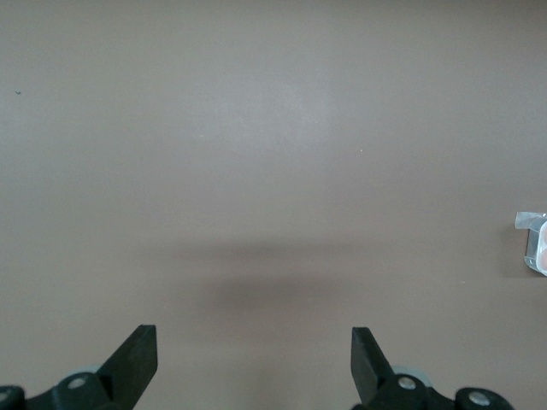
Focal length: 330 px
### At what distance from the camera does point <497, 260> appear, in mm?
Approx. 596 mm.

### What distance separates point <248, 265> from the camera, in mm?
Approx. 590 mm.

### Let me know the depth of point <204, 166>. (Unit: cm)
Approx. 56.8 cm.

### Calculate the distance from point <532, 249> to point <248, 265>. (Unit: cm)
Approx. 50.8 cm.

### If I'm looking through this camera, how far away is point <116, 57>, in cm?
Approx. 54.4 cm.

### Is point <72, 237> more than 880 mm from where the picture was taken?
Nope.

